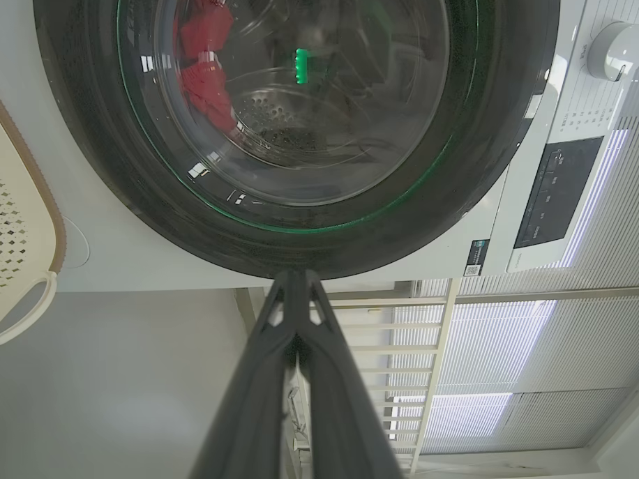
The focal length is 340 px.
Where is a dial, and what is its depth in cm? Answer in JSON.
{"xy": [617, 49], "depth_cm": 33.7}
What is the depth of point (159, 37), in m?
0.34
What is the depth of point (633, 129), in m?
1.29
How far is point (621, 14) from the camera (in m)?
0.32
